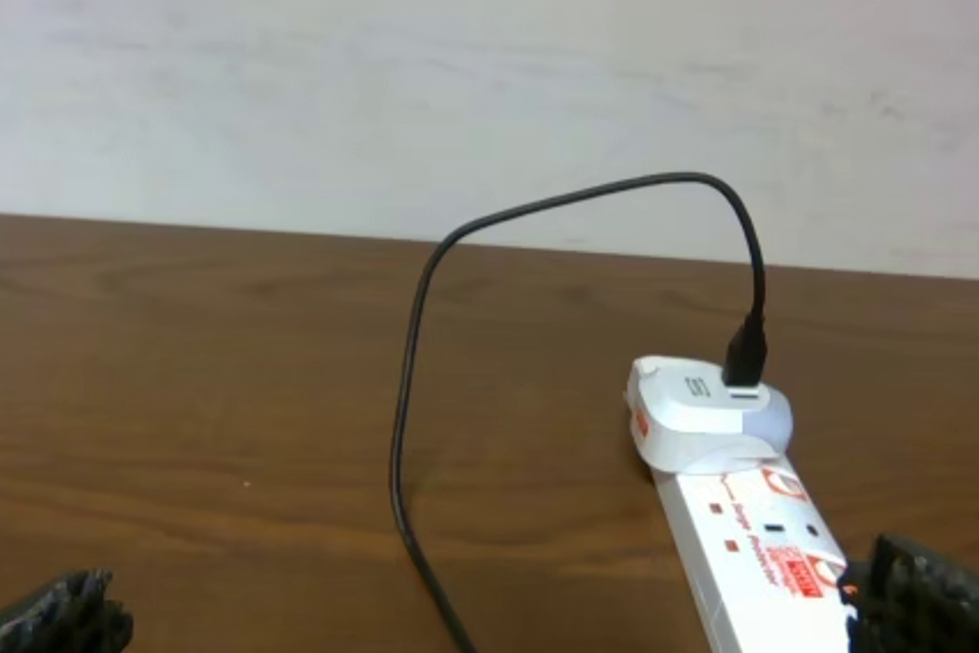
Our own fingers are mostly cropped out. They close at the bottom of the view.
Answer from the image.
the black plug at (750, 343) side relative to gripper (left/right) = right
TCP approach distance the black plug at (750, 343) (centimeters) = 24
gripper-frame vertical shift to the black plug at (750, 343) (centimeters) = 7 down
